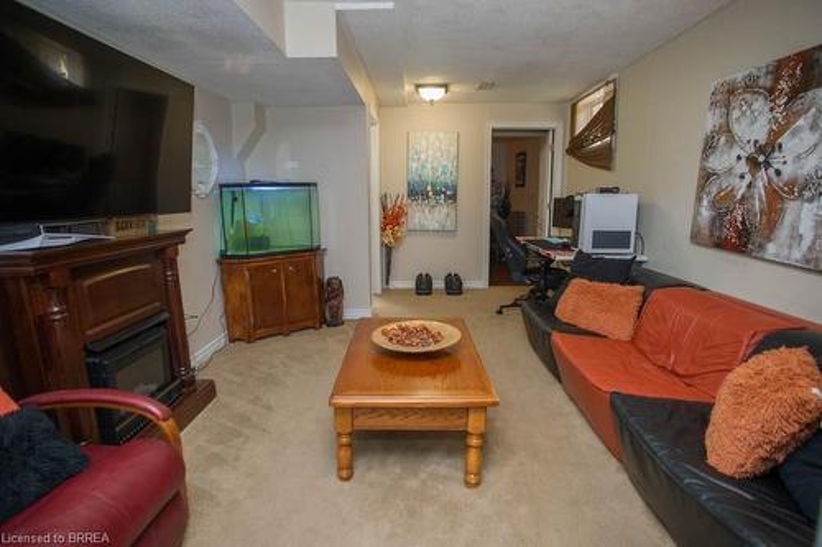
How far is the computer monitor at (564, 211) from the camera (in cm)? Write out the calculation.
Opposite edges: (563, 196), (562, 228)
Physical size ≈ 33.5 cm
Apparent size = √((563 − 562)² + (228 − 196)²) = 32 px
Focal length ≈ 420 px
Depth = focal length × physical size ÷ apparent size = 420 × 33.5 ÷ 32 = 439.7 cm
